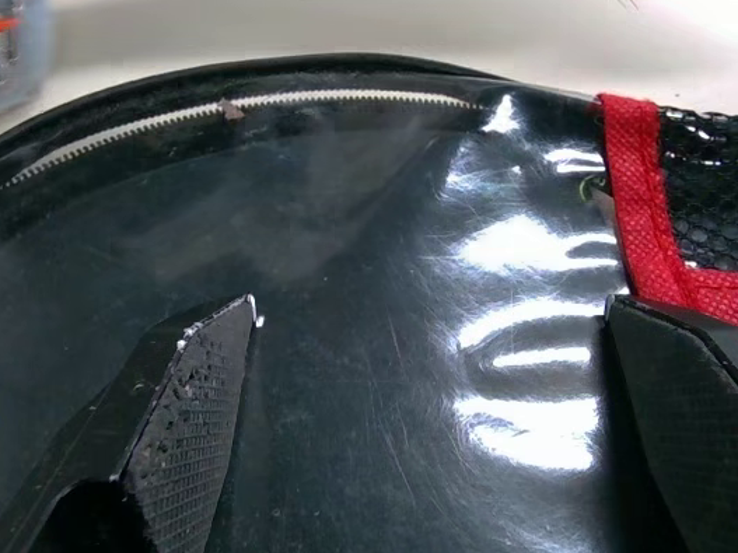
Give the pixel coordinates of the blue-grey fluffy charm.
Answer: not in the image
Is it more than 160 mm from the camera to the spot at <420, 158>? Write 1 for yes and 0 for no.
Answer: 0
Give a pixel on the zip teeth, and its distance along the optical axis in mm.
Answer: <294, 97>, 131 mm
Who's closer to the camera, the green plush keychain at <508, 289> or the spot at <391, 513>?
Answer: not in the image
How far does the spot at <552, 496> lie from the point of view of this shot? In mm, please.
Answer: roughly 86 mm
